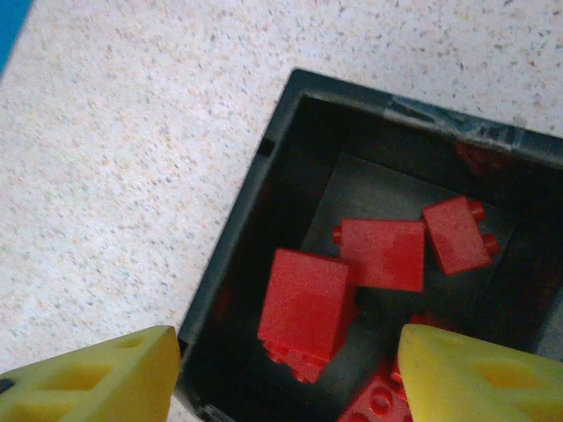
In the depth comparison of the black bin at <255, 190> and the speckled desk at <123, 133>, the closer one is the black bin.
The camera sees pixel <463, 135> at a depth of 11.3 cm.
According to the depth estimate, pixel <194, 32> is 25.8 cm from the camera.
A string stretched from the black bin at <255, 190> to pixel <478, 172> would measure 8.9 cm.
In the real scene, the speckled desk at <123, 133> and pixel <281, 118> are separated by 18.6 cm, point to point.
